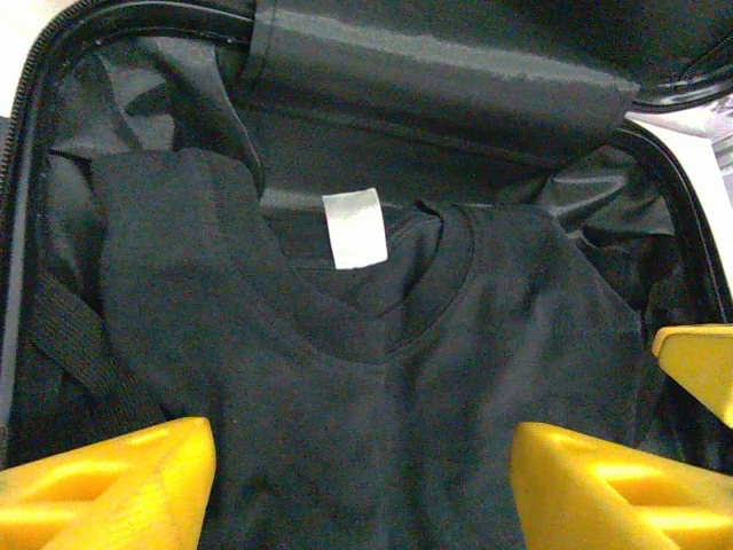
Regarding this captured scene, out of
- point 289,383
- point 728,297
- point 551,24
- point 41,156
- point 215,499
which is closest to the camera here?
point 41,156

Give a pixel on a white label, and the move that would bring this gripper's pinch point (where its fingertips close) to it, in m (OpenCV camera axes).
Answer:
(353, 227), offset (-0.004, -0.061, 0.143)

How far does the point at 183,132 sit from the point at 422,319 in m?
0.143

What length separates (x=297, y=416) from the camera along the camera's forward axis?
0.179m

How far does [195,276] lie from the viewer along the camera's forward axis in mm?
172

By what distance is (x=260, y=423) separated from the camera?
0.561 ft

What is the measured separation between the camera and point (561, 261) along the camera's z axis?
0.835ft

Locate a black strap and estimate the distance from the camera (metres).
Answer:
(80, 356), 0.143 metres

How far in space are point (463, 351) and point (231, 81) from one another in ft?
0.546

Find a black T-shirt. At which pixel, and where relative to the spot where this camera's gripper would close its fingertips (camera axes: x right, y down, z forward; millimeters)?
[378,379], offset (8, 12, 114)

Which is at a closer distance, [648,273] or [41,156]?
[41,156]

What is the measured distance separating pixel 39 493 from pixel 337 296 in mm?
161

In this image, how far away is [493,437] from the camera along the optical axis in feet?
0.726

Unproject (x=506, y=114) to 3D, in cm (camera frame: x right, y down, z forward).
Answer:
(8.2, -9.1, 24.9)

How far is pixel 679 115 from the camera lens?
0.512 m

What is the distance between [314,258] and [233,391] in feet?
0.264

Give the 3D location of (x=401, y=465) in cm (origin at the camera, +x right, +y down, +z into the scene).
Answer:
(2.0, 8.6, 20.7)

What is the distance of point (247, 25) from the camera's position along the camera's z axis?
6.96 inches

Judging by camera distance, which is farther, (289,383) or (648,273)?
(648,273)

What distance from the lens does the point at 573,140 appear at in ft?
0.915
